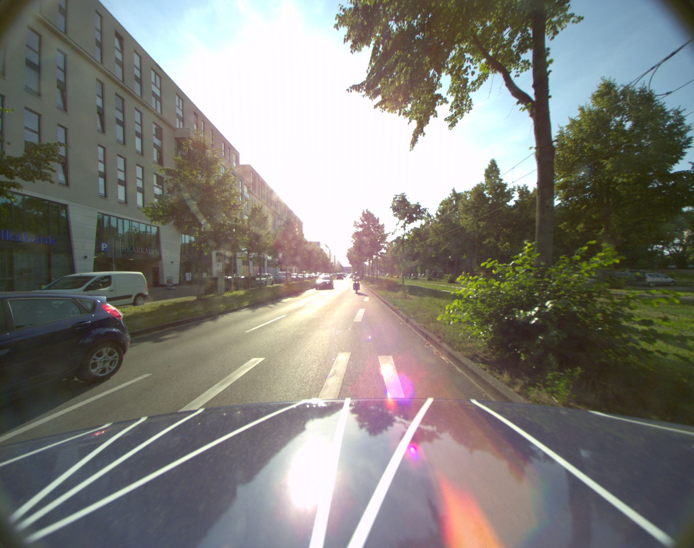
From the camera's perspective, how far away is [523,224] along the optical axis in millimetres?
21297

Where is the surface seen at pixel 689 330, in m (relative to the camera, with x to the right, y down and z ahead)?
(9.05, 1.42, 6.46)

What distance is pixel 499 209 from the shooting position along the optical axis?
71.7 ft

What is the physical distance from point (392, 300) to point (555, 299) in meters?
8.87

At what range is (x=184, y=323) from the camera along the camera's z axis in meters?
8.75

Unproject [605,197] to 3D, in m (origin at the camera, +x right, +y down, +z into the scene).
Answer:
(16.07, -4.93, 15.21)

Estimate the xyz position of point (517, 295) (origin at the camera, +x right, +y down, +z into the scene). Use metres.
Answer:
(2.67, 0.29, 3.85)

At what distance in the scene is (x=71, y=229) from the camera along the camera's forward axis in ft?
62.6

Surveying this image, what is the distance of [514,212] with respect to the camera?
20932 mm

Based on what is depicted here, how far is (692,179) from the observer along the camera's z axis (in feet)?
37.1

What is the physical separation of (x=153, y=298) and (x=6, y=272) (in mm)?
8606

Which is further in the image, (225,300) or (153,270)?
(153,270)

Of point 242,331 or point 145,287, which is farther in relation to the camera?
point 145,287

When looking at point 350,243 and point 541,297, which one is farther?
point 350,243

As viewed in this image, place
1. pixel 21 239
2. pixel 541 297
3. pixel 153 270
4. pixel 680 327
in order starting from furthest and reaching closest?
pixel 153 270 → pixel 21 239 → pixel 680 327 → pixel 541 297

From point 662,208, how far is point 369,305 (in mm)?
16043

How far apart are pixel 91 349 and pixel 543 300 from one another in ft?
22.7

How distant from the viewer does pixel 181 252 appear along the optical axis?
31619 mm

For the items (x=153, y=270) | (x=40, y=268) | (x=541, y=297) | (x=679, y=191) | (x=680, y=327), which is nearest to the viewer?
(x=541, y=297)

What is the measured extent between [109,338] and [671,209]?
75.8 ft

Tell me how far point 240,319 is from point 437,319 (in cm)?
752

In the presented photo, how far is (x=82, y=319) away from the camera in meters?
3.68

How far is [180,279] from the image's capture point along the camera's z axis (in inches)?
1241
